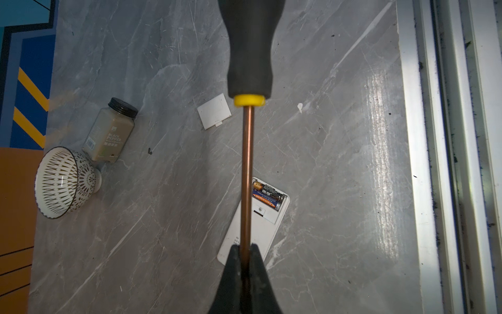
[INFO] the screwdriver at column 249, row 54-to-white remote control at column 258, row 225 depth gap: 17 centimeters.
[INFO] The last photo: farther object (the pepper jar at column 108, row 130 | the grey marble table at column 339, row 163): The pepper jar.
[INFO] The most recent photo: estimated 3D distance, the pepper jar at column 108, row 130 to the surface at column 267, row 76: 33 centimeters.
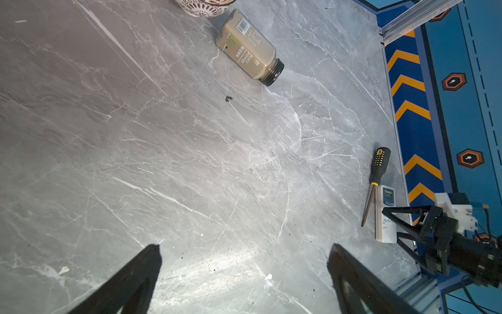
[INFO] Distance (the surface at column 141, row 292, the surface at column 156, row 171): 16 centimeters.
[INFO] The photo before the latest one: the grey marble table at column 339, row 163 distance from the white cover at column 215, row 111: 19 centimeters.
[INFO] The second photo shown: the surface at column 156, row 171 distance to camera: 22 centimeters.
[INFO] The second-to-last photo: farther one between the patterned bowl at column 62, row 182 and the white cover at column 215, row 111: The patterned bowl.
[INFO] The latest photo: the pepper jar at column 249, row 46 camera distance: 26 centimeters.
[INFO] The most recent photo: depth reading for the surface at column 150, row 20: 24 centimeters.
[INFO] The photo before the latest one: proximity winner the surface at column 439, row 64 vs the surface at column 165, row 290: The surface at column 439, row 64.
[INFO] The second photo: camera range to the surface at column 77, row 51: 20 centimeters.
